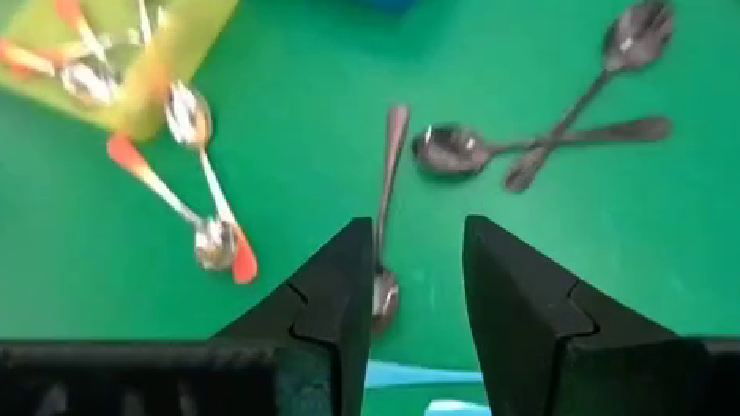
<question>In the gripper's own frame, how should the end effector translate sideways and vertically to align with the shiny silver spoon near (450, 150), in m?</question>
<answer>Go 0.047 metres right and 0.065 metres down.</answer>
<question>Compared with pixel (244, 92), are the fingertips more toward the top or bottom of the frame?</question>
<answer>The fingertips are nearer the bottom of the frame than pixel (244, 92).</answer>
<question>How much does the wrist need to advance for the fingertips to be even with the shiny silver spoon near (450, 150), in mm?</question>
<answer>Roughly 235 millimetres ahead of the tips.</answer>
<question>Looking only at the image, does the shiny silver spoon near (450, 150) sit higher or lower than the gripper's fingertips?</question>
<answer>The shiny silver spoon near (450, 150) is higher in the image.</answer>
